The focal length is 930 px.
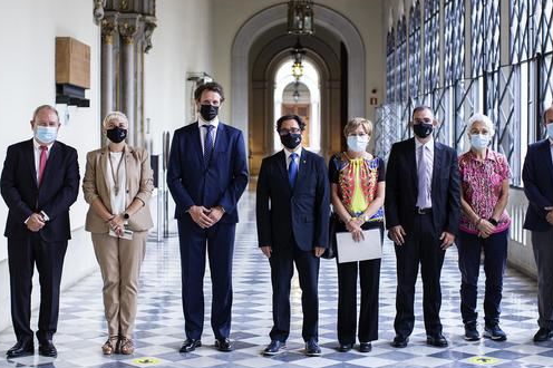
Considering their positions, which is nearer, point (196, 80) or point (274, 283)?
point (274, 283)

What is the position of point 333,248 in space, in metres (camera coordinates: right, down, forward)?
(0.40, 0.45, 6.54)

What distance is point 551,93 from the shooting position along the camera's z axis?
9523 millimetres

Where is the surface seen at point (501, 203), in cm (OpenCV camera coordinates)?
(167, 15, 687)

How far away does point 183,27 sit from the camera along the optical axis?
19.0 m

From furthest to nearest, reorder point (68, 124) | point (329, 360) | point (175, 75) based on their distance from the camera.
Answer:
point (175, 75), point (68, 124), point (329, 360)

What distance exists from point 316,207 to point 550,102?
168 inches

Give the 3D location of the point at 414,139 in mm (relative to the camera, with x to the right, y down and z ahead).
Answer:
(1002, -320, 6742)

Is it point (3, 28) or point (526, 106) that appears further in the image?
point (526, 106)

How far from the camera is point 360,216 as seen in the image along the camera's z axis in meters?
6.46

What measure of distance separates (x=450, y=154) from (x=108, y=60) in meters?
7.76

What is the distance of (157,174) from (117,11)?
8.36ft

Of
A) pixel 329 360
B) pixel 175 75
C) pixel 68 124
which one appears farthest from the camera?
pixel 175 75

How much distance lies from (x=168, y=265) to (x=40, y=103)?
3.26m

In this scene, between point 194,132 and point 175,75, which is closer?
point 194,132

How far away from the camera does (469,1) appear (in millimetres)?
14503

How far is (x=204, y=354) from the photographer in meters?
6.58

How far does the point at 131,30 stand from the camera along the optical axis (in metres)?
14.0

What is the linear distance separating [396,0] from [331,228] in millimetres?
17766

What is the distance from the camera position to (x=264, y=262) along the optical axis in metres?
11.6

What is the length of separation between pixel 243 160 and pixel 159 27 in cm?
972

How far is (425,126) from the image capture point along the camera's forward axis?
21.7 ft

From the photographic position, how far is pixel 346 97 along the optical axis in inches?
1112
